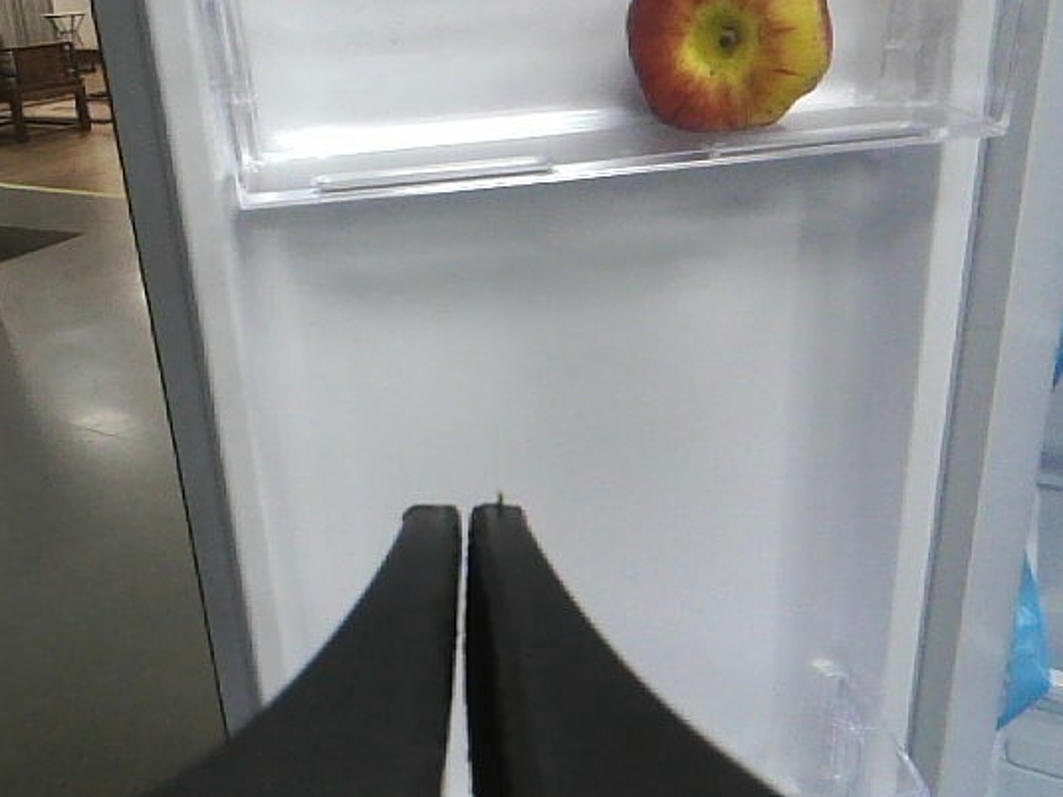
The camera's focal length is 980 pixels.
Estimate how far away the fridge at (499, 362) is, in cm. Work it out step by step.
Real span ≈ 38.8 cm
Opposite edges: (161, 362), (1052, 362)
Span in pixels = 1052 − 161 = 891 px
Depth = focal length × real span ÷ span in pixels = 980 × 38.8 ÷ 891 = 42.7 cm
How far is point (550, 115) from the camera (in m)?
0.39
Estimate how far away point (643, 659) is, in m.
0.50
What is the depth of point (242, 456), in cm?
38.7
